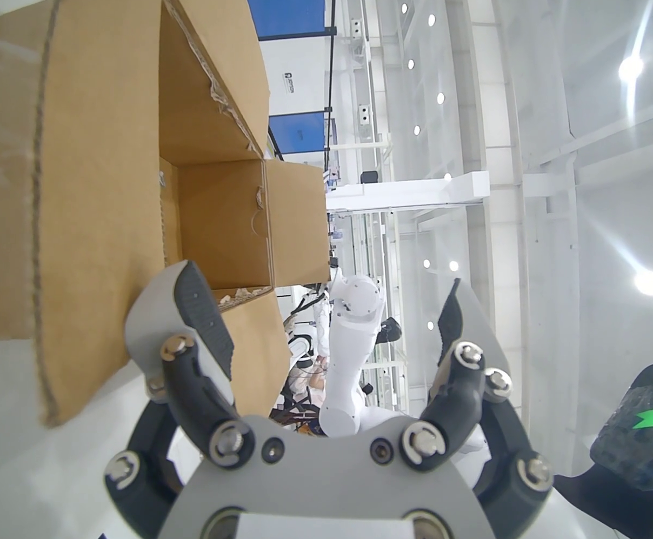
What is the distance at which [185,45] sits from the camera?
0.681ft

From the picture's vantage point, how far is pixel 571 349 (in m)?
3.809

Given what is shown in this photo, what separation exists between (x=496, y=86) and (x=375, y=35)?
336.9 centimetres

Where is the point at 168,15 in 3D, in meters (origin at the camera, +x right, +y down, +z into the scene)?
(-0.119, -0.191, 0.178)

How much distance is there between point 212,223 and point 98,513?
0.391 metres

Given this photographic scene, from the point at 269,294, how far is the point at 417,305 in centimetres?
653.9

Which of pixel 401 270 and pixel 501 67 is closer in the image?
pixel 501 67

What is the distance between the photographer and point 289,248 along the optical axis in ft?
1.494

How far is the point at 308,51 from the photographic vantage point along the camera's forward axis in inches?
102.16

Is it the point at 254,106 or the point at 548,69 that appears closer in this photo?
the point at 254,106

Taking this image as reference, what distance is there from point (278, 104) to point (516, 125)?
4024 millimetres

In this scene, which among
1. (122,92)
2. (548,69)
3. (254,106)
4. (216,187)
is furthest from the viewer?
(548,69)

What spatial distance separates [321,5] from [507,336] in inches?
217.45

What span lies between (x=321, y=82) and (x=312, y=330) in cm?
291.3

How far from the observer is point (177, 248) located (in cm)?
43.2

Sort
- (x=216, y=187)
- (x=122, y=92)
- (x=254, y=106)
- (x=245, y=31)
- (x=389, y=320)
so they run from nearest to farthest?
(x=122, y=92), (x=245, y=31), (x=254, y=106), (x=216, y=187), (x=389, y=320)

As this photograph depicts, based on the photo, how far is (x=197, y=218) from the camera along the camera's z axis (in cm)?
44.2

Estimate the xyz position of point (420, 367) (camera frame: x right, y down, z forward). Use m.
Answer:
(2.345, 2.453, 6.369)

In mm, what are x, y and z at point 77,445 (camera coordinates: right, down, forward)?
(-244, 173, 233)

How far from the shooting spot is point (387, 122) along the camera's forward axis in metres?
6.134

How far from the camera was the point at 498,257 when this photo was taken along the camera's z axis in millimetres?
4546

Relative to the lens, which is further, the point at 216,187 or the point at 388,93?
the point at 388,93

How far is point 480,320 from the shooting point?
95 mm
